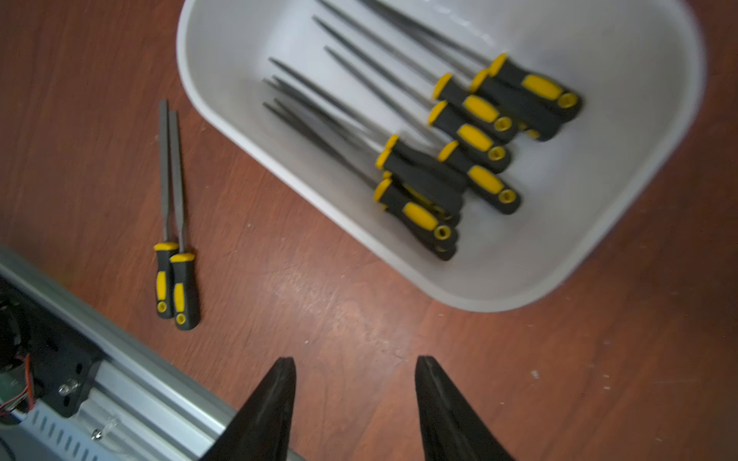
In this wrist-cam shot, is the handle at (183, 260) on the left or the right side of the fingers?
left

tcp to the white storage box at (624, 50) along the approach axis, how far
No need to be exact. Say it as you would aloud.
nine centimetres

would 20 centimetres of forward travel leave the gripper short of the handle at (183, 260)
no

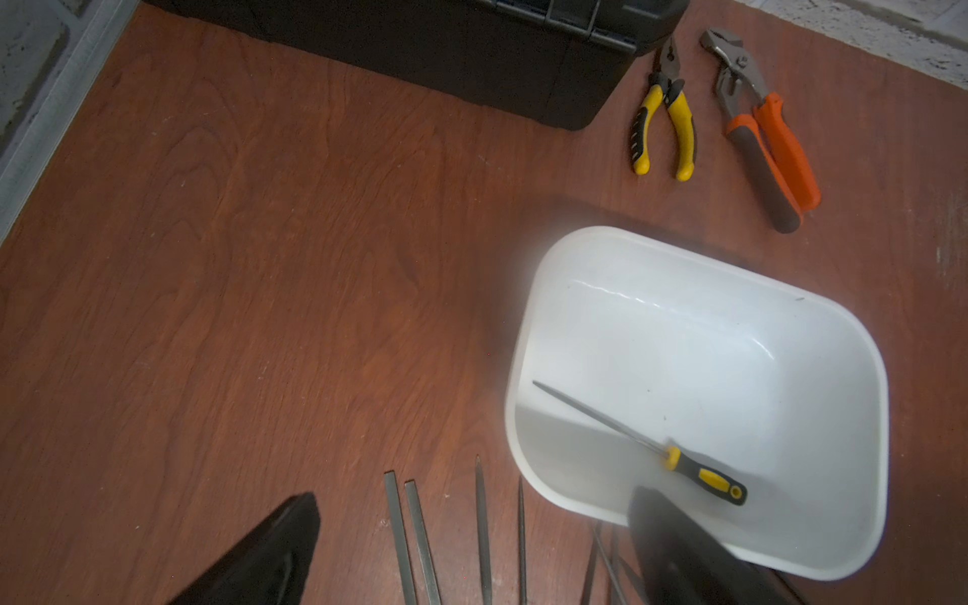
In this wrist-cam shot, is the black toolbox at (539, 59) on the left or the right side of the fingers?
right

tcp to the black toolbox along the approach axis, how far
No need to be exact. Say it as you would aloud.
twenty-two centimetres

